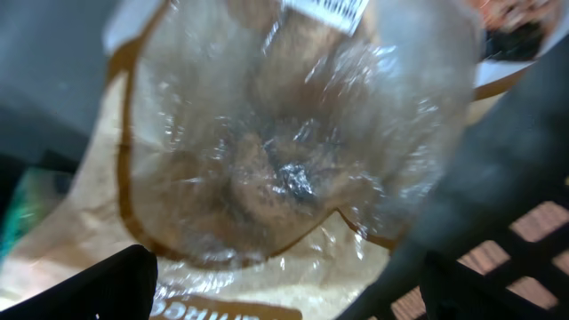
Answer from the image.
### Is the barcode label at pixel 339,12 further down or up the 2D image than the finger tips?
up

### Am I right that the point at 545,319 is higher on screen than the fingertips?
no

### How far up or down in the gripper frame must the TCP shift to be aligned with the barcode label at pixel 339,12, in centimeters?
7.4 up

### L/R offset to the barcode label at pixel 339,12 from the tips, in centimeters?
1.8 to the right

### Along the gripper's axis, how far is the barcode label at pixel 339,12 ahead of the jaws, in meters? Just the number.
0.033

